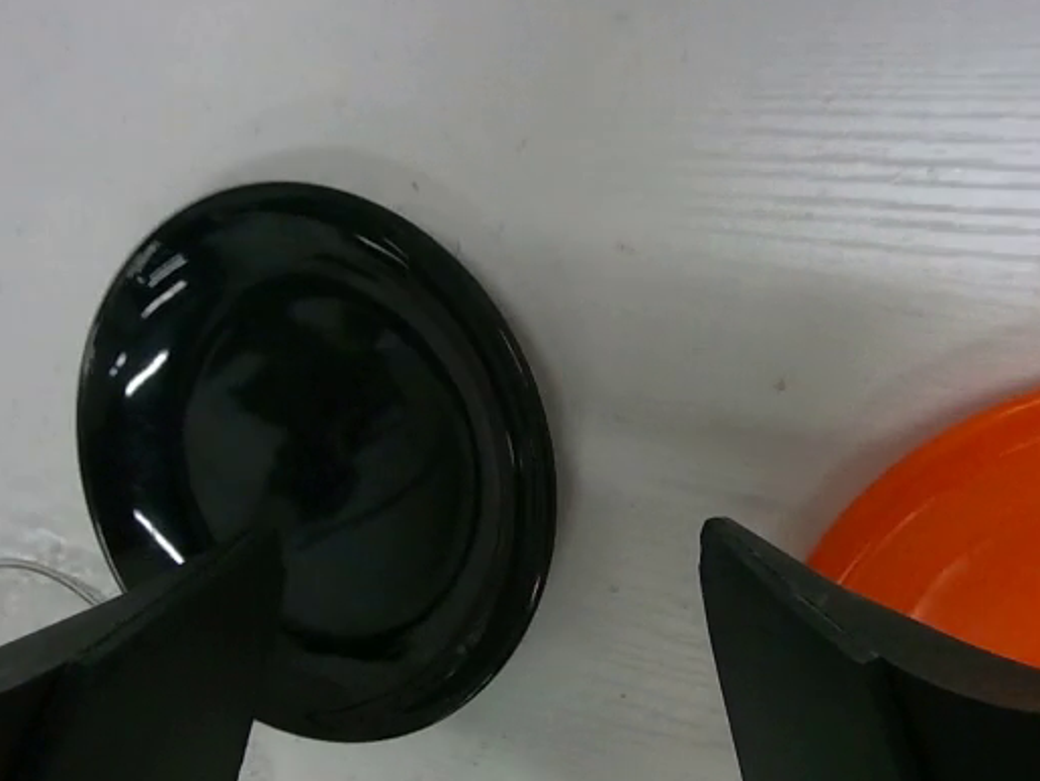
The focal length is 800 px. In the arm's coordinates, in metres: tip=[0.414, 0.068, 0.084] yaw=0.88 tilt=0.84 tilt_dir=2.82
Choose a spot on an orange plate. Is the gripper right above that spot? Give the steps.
Orange plate: at (1000, 512)
Where the gripper would land: (576, 492)
Gap right in the image ~ 0.091 m
Gap up in the image ~ 0.001 m
Image right, in the arm's axes = (cos(yaw), sin(yaw)) = (cos(0.88), sin(0.88)) = (0.637, 0.771)
Image up, in the arm's axes = (-sin(yaw), cos(yaw)) = (-0.771, 0.637)
Move = gap right * image right + gap up * image up = 0.091 * (0.637, 0.771) + 0.001 * (-0.771, 0.637) = (0.057, 0.071) m
Goal = tip + move = (0.414, 0.068) + (0.057, 0.071) = (0.471, 0.139) m
Length of the move = sqrt(0.057**2 + 0.071**2) = 0.091 m
Lined up (within 0.02 m)? 0.091 >= 0.02, so no
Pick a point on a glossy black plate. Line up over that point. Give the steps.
Glossy black plate: at (312, 452)
Where the gripper would land: (576, 492)
Gap right in the image ~ -0.072 m
Gap up in the image ~ 0.008 m
Image right, in the arm's axes = (cos(yaw), sin(yaw)) = (cos(0.88), sin(0.88)) = (0.637, 0.771)
Image up, in the arm's axes = (-sin(yaw), cos(yaw)) = (-0.771, 0.637)
Move = gap right * image right + gap up * image up = -0.072 * (0.637, 0.771) + 0.008 * (-0.771, 0.637) = (-0.052, -0.050) m
Goal = tip + move = (0.414, 0.068) + (-0.052, -0.050) = (0.362, 0.018) m
Length of the move = sqrt((-0.052)**2 + (-0.050)**2) = 0.072 m
Already lined up (within 0.02 m)? 0.072 >= 0.02, so no
